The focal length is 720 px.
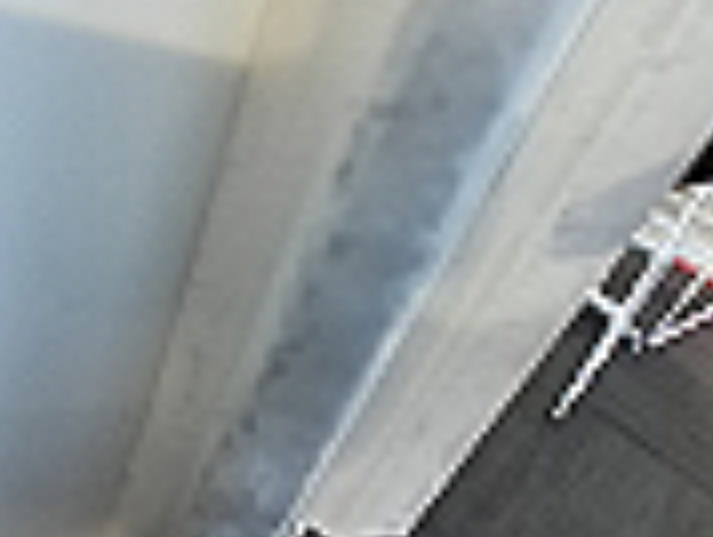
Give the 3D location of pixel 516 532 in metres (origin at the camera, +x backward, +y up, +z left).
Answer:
(-1.406, -0.501, -0.297)

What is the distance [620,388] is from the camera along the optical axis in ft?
6.16

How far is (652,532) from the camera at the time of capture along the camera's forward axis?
154.6 cm

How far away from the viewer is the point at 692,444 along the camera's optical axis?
181.9 cm

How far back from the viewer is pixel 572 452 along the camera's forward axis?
1.63m

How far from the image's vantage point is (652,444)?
1.76 m

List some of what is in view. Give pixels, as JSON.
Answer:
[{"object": "pale greyish edge strip", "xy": [380, 276]}]

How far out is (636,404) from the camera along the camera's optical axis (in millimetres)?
1847

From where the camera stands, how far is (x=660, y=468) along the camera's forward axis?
1707 millimetres

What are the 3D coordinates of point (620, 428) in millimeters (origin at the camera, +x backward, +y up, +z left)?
(-1755, -370, -597)

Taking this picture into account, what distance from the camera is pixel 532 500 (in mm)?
1481
